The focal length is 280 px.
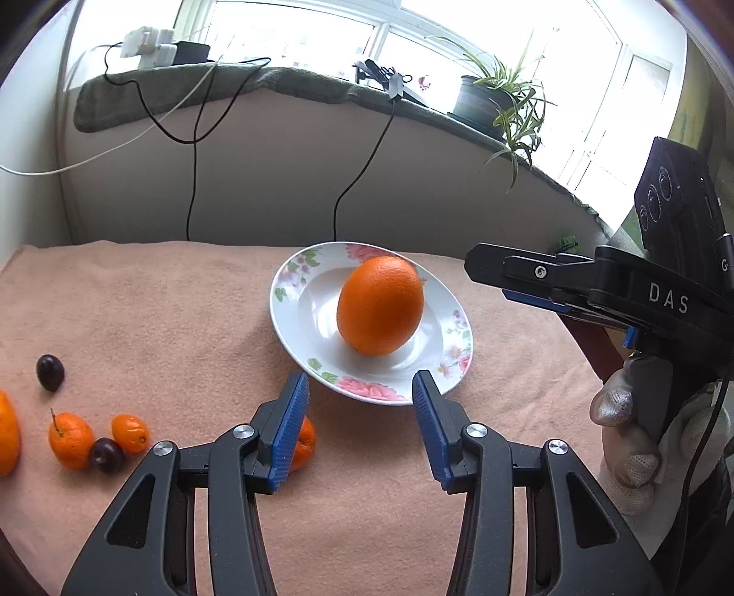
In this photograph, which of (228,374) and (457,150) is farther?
(457,150)

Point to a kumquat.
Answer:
[130, 433]

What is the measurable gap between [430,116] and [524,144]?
15.5 cm

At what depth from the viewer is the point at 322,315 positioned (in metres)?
0.24

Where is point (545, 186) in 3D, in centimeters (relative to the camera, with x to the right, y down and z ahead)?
(44.8, -28.9, 53.4)

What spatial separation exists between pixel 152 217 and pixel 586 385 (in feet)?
2.28

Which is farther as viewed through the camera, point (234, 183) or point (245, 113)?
point (234, 183)

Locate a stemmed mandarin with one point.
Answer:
[69, 440]

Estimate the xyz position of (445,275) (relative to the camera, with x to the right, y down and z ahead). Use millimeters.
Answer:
(113, -39, 367)

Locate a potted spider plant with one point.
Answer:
[496,98]

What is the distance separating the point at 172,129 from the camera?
0.26 meters

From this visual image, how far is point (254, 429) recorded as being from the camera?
0.08 m

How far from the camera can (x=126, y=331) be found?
0.17 m

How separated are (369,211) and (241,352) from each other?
0.34 m

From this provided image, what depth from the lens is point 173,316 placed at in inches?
7.72

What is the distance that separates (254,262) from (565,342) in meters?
0.45

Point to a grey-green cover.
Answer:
(285, 77)

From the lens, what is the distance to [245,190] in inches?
14.36

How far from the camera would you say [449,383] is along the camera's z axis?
7.80 inches

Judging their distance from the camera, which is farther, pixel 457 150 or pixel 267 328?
pixel 457 150

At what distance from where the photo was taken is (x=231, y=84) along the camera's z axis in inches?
9.81
